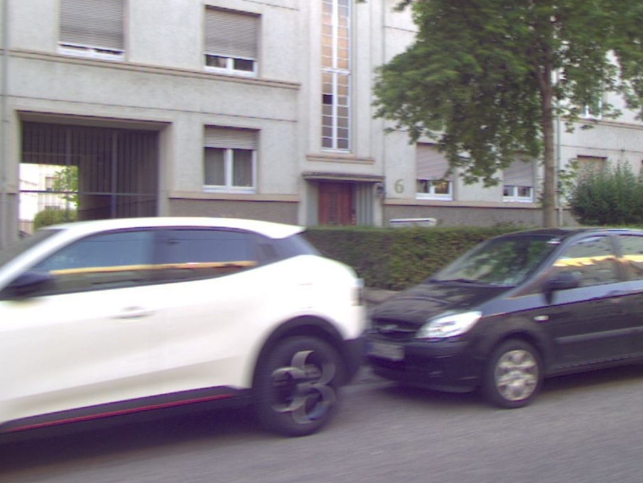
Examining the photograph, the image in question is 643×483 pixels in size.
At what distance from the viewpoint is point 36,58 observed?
1598 cm

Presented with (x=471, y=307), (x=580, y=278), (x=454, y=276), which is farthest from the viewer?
(x=580, y=278)

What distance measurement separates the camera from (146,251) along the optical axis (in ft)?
14.9

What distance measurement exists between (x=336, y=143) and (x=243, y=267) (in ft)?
51.9

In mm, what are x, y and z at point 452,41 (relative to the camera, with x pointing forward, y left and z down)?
(10535, -1993, -2915)

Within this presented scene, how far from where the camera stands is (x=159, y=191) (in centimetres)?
1785

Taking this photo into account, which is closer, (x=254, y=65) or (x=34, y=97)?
(x=34, y=97)

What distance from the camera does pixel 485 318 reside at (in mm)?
5802

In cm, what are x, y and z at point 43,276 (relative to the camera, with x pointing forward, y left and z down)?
(430, 169, 20)

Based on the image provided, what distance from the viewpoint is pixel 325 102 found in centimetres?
2311

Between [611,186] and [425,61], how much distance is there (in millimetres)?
11383

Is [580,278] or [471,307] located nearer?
[471,307]

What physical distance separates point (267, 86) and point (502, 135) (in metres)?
7.25

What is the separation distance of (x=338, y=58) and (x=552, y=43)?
1096 centimetres

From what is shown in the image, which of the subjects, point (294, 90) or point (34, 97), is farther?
point (294, 90)

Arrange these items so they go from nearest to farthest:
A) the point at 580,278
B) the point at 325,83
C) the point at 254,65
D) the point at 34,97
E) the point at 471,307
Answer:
the point at 471,307 < the point at 580,278 < the point at 34,97 < the point at 254,65 < the point at 325,83

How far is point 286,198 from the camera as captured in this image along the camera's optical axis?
62.9 ft

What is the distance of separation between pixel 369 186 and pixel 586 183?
6.36 m

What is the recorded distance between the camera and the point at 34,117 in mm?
16592

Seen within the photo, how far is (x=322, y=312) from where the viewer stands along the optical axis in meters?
5.16

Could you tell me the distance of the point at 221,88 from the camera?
1822 cm

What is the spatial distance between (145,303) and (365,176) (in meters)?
16.6

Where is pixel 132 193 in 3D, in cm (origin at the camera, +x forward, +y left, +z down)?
(1972, 531, -130)
